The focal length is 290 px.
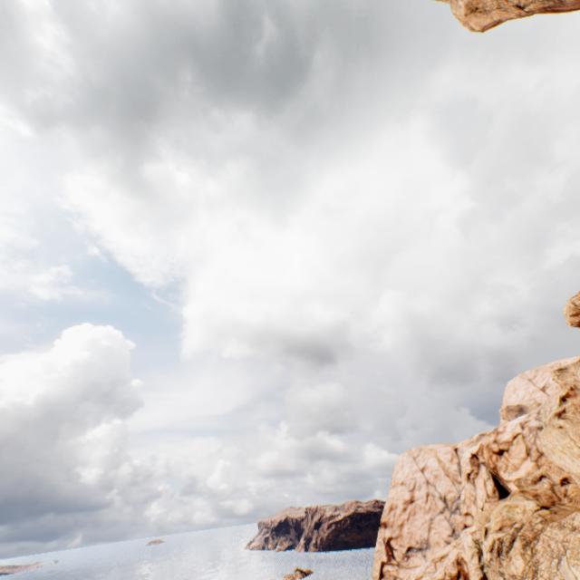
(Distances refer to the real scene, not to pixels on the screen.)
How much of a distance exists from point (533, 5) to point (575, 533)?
4879 cm

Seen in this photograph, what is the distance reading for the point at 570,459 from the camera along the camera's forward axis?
3500 cm

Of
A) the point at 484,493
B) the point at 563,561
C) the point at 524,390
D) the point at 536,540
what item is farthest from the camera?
the point at 524,390

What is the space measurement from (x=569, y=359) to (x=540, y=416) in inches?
945

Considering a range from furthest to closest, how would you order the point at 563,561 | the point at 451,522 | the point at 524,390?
the point at 524,390 → the point at 451,522 → the point at 563,561

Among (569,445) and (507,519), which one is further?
(507,519)

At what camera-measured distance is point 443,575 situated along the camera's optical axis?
162ft

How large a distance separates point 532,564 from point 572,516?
287 inches

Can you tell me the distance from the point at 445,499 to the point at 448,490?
2273 millimetres

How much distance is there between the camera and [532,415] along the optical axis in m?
54.8

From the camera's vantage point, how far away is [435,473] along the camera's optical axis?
259 ft

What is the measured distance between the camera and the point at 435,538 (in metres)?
69.6

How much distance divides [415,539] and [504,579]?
159 ft

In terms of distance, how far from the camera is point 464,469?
63594 mm

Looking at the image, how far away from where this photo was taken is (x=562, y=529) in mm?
33312

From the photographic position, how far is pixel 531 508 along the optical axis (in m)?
38.3

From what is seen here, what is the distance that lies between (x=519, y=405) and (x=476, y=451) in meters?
18.6

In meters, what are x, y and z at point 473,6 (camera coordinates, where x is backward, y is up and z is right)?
(-15.23, 14.88, 9.64)

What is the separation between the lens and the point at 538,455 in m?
48.3

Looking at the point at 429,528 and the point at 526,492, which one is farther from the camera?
the point at 429,528

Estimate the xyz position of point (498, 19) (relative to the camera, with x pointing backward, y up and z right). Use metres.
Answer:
(-14.73, 13.74, 10.61)

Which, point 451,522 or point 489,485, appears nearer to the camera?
point 489,485

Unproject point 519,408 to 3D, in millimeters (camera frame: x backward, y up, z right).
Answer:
(-71000, -28955, 56245)
